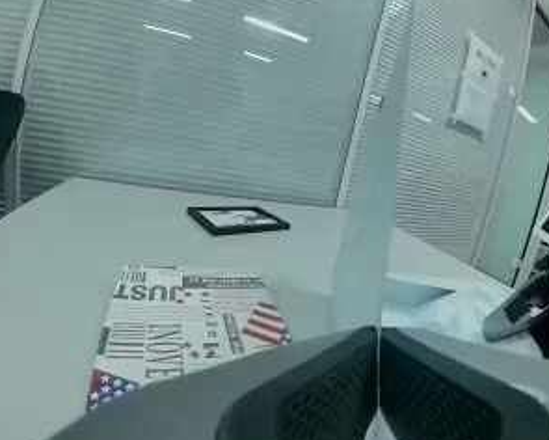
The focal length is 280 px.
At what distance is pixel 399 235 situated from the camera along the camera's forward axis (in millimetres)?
804

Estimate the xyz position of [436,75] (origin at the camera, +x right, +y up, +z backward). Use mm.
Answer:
(689, 655, -1009)

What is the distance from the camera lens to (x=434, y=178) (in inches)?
46.77

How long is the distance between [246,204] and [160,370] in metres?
0.677

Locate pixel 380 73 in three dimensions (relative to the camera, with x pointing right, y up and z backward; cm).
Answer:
(38.4, 57.3, -94.8)

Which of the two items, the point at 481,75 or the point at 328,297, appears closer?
the point at 328,297

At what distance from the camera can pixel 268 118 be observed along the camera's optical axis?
909 mm

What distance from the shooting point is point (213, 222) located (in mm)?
640

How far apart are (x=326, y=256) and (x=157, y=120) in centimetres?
63.7

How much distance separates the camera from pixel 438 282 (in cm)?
38.2

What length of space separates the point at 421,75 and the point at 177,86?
37.55 inches

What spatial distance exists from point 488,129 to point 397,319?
4.721ft

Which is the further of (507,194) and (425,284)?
(507,194)

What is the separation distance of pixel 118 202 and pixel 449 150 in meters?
1.347

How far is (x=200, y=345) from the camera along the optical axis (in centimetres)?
25.0

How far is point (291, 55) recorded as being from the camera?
2.794 feet

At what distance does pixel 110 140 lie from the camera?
0.817 metres

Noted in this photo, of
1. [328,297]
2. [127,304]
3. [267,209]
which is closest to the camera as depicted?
[127,304]

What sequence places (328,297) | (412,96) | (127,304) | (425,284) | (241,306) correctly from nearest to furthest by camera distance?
(127,304)
(241,306)
(425,284)
(328,297)
(412,96)

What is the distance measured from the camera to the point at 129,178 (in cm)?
86.4

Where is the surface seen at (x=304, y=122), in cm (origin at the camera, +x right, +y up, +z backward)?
(9.2, 33.6, -94.0)

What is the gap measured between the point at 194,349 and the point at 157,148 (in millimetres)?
747

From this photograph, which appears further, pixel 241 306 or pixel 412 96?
pixel 412 96
